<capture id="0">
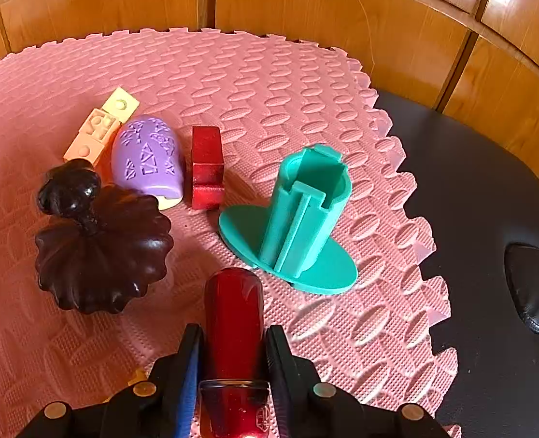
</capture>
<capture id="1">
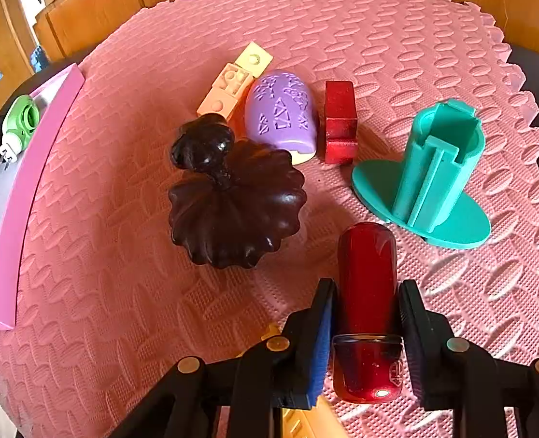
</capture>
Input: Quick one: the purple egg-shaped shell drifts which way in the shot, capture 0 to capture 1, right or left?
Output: right
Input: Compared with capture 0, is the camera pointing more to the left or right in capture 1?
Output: left
